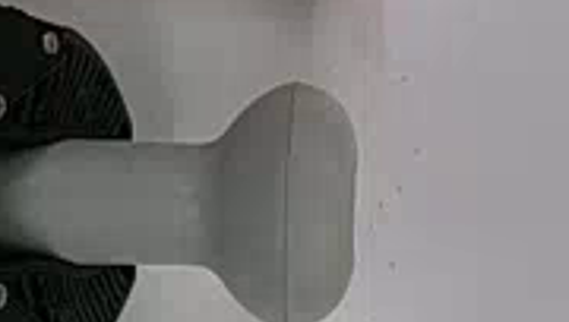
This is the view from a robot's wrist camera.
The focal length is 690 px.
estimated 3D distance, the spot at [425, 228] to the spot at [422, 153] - 0.038 m
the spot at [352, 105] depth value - 0.315 m
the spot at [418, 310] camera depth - 0.331 m
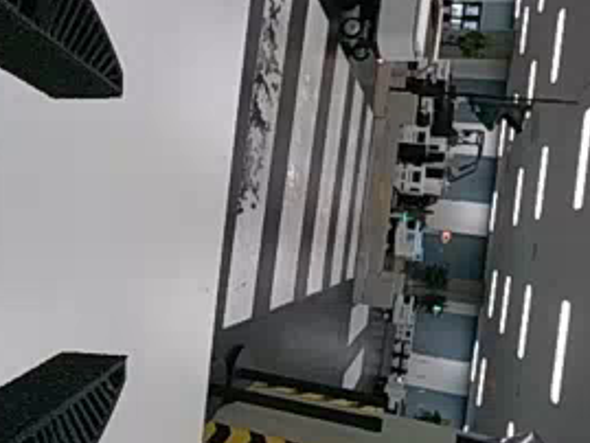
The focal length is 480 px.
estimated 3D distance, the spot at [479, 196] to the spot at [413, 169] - 4.254 m
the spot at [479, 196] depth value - 12.367 m
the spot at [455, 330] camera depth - 12.771 m
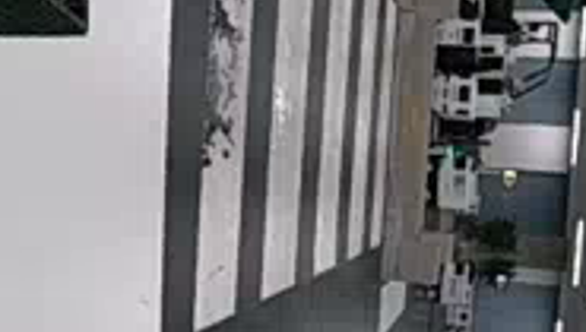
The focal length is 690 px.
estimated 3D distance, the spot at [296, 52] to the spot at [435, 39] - 5.151 m
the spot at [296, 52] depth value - 3.575 m
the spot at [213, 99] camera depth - 2.622 m
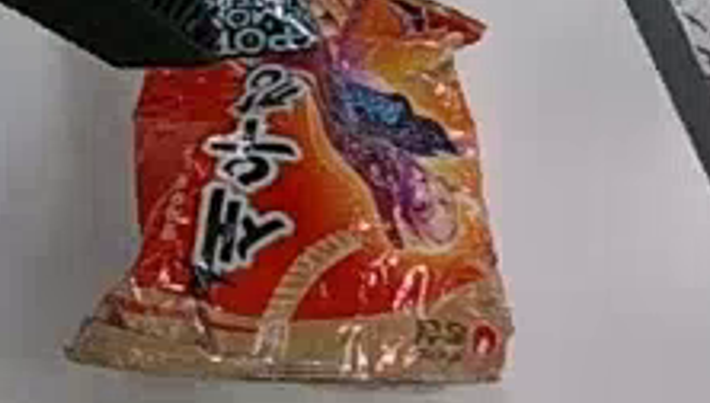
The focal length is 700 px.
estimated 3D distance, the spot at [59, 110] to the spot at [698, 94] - 2.396 m
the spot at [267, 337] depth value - 0.234 m
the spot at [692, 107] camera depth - 2.215 m
